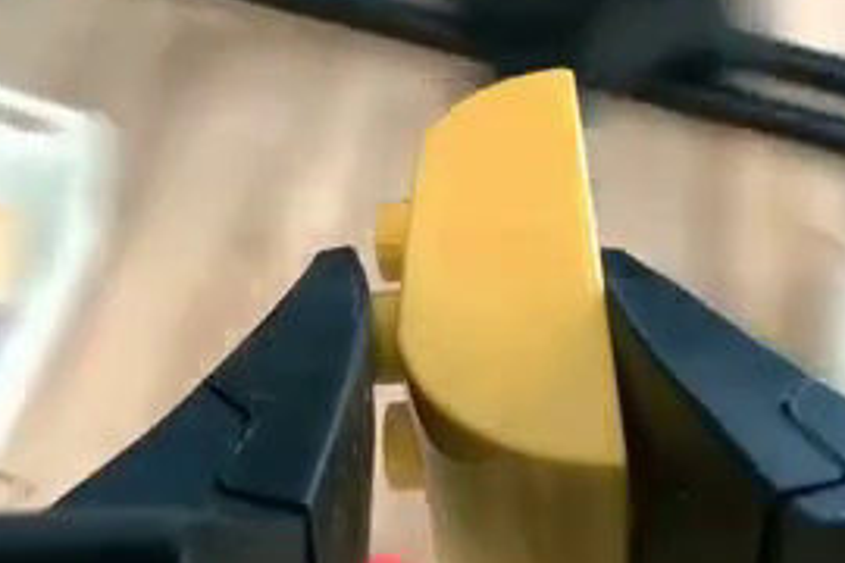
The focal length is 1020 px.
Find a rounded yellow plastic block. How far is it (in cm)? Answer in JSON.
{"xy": [508, 370], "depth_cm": 8.8}
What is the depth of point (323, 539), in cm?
6.6
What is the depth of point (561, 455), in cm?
8.0
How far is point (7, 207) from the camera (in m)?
0.534
